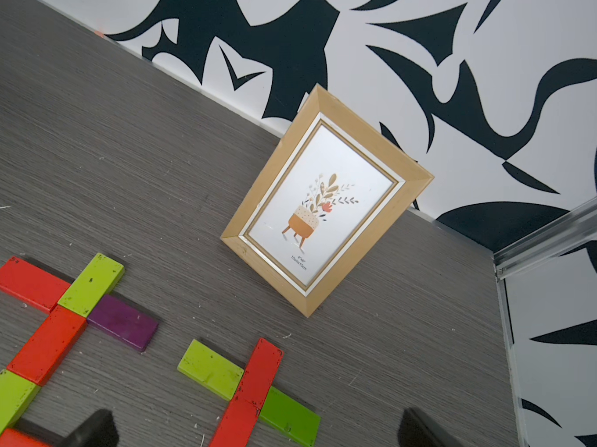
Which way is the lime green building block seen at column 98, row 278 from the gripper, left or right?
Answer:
left
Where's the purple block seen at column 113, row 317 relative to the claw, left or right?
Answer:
left
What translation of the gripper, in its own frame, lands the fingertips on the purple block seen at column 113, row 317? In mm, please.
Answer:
145 mm left, 88 mm down, 165 mm forward
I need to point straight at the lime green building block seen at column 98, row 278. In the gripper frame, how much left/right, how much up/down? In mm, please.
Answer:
166 mm left, 64 mm down
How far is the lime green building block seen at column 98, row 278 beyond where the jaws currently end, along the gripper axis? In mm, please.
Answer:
190 mm
